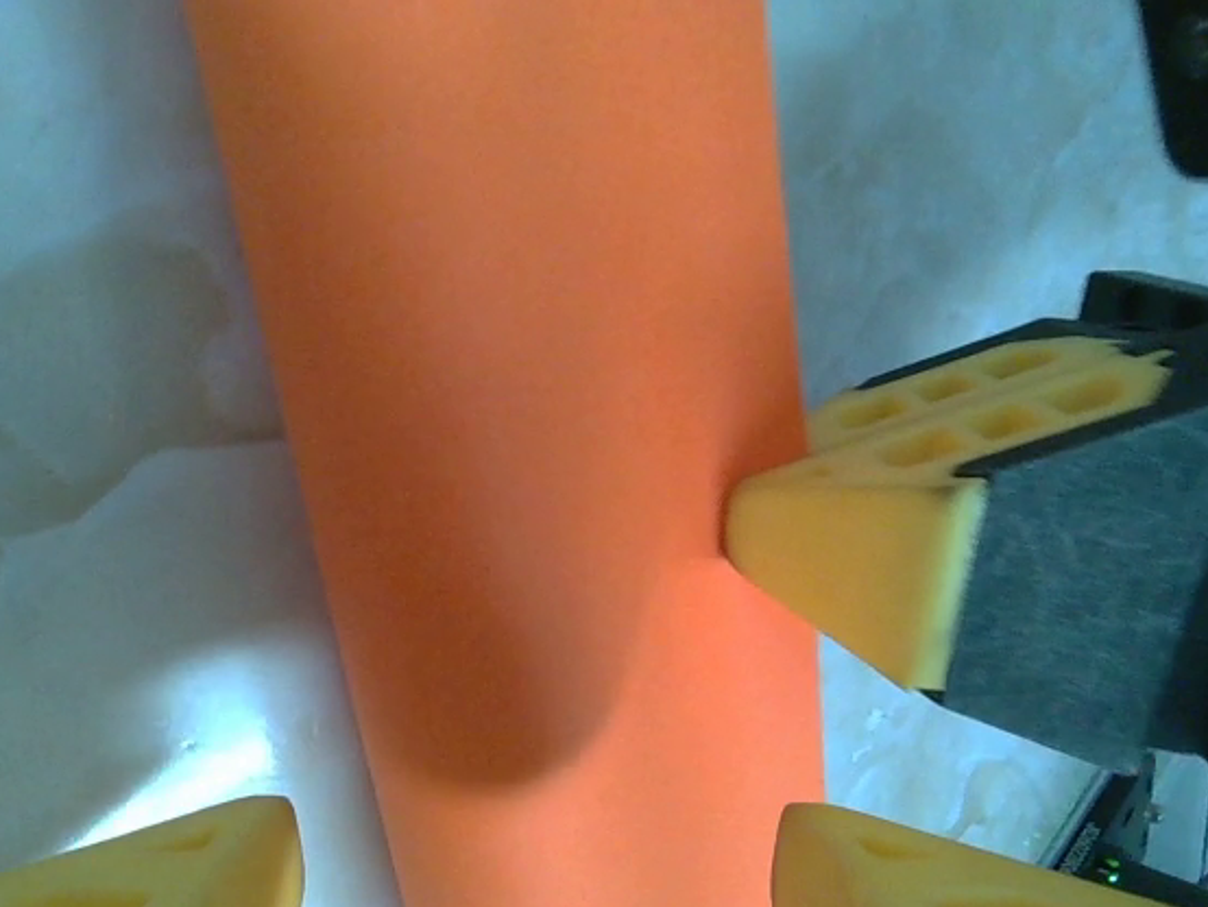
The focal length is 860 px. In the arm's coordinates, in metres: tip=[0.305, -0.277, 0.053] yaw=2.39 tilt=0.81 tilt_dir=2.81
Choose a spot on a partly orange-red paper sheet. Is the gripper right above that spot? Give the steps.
Partly orange-red paper sheet: pixel (509, 212)
Going straight down, the gripper lands at: (410, 773)
Error right in the picture ≈ 0.007 m
Error up in the picture ≈ 0.068 m
Picture right, in the arm's axes = (cos(yaw), sin(yaw)) = (cos(2.39), sin(2.39)) = (-0.731, 0.683)
Picture up, in the arm's axes = (-sin(yaw), cos(yaw)) = (-0.683, -0.731)
Move = error right × picture right + error up × picture up = 0.007 × (-0.731, 0.683) + 0.068 × (-0.683, -0.731) = (-0.052, -0.045) m
New position = tip + move = (0.305, -0.277) + (-0.052, -0.045) = (0.253, -0.322) m
Distance to move = √((-0.052)² + (-0.045)²) = 0.069 m
Lined up (within 0.02 m)? 0.069 ≥ 0.02, so no
